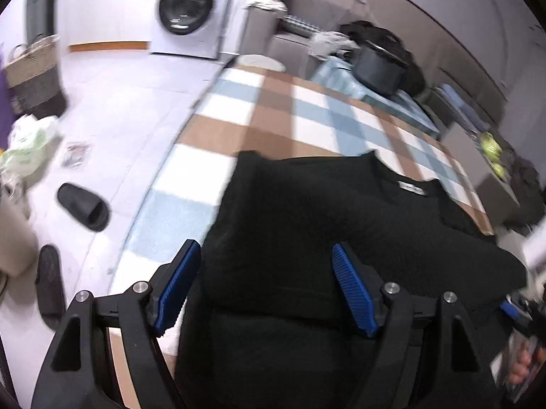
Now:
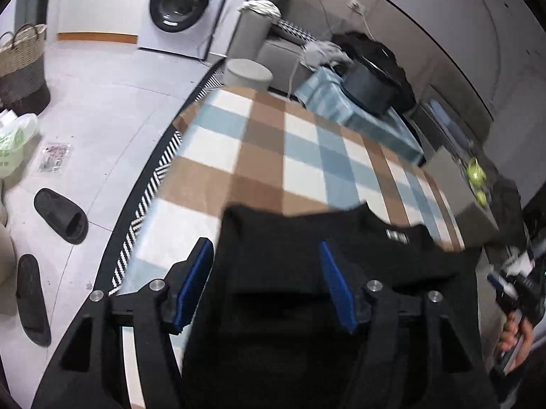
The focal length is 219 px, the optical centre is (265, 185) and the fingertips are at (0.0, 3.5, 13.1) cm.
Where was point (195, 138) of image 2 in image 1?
[210, 102]
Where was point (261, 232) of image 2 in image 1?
[270, 177]
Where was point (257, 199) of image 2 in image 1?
[268, 148]
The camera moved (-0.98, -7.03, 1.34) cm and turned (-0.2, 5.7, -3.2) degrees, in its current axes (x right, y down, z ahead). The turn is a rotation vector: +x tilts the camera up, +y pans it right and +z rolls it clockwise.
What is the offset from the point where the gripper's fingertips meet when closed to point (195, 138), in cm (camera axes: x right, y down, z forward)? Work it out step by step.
Match in image 1: (210, 102)
Lens distortion: too large to triangulate
Estimated depth ≈ 29.4 cm
Right of the camera ≈ -9.9 cm
Down from the camera ≈ -6.6 cm
From the fingertips = (right, down, depth) - fingertips = (-9.9, -6.6, 29.4) - (0.0, 3.5, 13.1) = (-9.9, -10.1, 16.3) cm
Would the fingertips close on that exact spot? no
